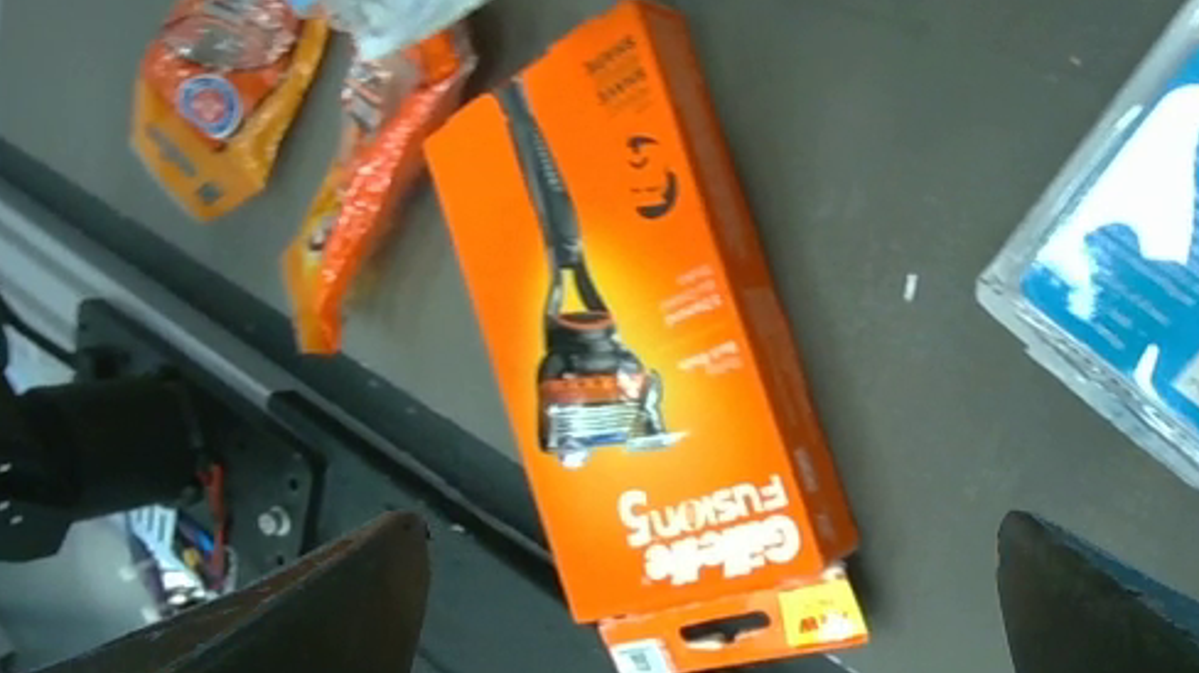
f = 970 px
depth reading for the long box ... 0.297 m
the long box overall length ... 0.201 m
